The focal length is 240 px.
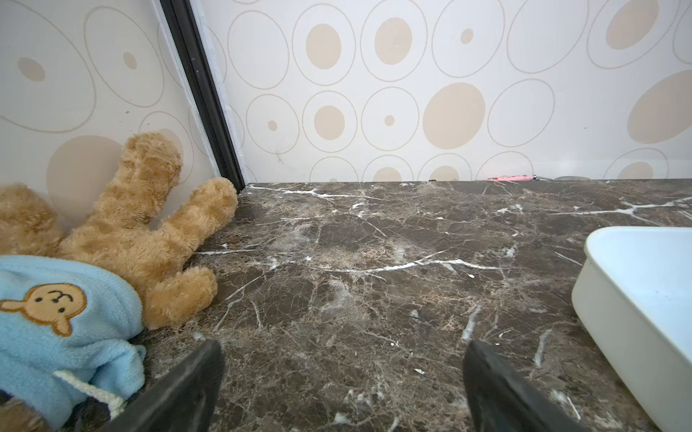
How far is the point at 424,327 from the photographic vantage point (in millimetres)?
222

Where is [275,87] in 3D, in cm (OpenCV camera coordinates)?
(-11.8, -21.2, 42.7)

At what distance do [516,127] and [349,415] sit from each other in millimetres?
485

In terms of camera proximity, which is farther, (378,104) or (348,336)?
(378,104)

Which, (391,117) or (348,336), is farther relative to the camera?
(391,117)

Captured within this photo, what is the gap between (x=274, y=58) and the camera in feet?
1.33

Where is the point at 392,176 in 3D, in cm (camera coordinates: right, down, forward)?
(10.1, -7.5, 49.1)

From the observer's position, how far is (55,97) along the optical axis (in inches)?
9.47

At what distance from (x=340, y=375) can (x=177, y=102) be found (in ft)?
1.45

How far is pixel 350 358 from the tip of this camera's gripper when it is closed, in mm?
126

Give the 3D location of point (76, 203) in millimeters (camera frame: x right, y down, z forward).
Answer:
(-281, -13, 256)

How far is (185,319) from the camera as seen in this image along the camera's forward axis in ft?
0.78

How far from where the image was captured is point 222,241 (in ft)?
1.12

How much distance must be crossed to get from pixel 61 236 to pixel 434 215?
0.41 metres

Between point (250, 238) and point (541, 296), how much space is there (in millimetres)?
347

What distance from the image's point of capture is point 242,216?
0.39m

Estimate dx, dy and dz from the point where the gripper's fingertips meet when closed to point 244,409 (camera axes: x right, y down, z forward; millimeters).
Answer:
(-73, 85, 85)

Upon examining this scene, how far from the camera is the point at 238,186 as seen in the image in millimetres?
502

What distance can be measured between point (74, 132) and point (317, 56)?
325 mm

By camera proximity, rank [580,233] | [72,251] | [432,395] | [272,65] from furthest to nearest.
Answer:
[272,65]
[580,233]
[72,251]
[432,395]

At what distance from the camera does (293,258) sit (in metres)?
0.31

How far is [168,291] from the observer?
0.23 m

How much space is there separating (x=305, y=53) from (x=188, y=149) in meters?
0.25

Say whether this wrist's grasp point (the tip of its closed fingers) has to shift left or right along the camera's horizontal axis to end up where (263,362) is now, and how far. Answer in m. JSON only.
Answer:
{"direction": "left", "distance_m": 0.067}

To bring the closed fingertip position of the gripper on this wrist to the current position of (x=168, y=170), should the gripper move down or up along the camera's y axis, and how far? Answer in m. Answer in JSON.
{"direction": "up", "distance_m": 0.103}

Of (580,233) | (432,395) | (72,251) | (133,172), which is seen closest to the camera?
(432,395)

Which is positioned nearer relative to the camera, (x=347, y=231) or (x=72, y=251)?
(x=72, y=251)
